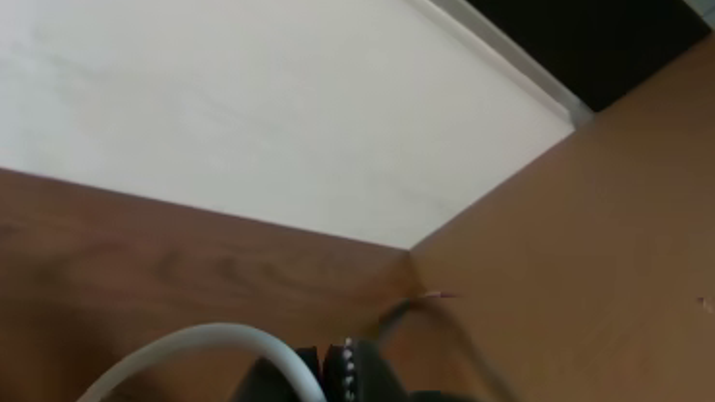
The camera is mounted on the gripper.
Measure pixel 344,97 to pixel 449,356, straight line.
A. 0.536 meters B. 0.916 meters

A

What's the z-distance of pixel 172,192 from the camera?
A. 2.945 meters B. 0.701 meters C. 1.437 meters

B

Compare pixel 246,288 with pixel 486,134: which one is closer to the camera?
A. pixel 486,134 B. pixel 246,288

B

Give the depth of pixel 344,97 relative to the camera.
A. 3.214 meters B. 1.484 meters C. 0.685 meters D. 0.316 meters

C

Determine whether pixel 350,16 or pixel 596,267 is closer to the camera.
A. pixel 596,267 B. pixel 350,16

B

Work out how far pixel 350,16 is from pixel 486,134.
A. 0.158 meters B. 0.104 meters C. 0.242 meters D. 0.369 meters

D

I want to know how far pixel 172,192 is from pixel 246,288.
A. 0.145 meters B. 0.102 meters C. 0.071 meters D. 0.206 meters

A

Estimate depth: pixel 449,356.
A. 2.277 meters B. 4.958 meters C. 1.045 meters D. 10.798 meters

C

